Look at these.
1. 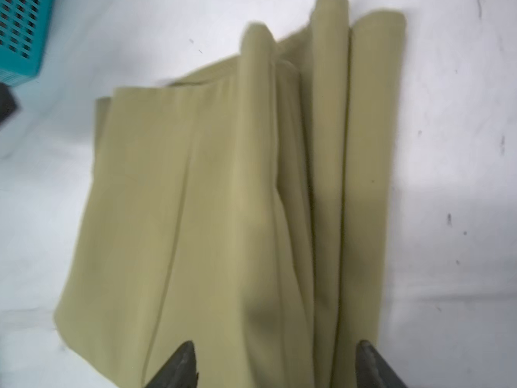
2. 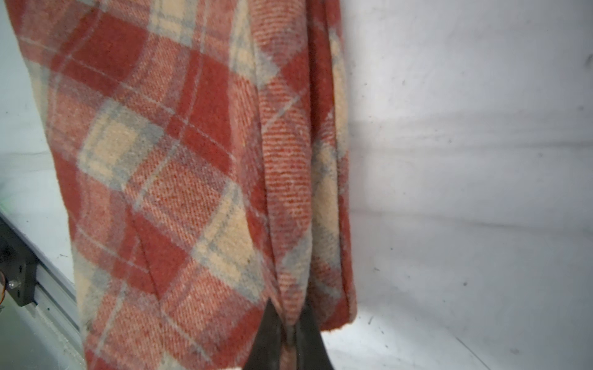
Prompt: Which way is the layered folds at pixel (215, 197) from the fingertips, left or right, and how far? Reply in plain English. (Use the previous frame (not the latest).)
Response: For the layered folds at pixel (215, 197): 0.031 m left.

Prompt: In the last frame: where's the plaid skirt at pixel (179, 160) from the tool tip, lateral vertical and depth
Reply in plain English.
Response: Move 0.059 m left, 0.046 m up and 0.047 m forward.

